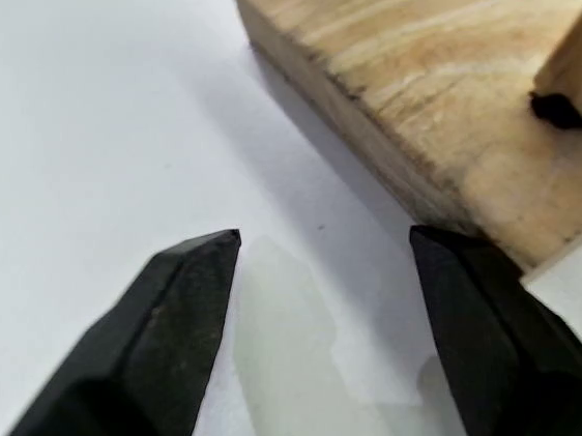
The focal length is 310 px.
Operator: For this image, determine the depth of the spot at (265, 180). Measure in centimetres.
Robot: 12.6 cm.
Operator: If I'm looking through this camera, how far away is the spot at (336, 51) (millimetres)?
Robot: 105 mm.
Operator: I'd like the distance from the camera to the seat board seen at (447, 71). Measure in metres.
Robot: 0.089 m.
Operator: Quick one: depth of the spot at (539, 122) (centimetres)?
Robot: 7.5 cm.
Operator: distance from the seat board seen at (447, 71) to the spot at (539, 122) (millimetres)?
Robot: 28 mm.
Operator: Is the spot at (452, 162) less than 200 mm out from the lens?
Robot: Yes.
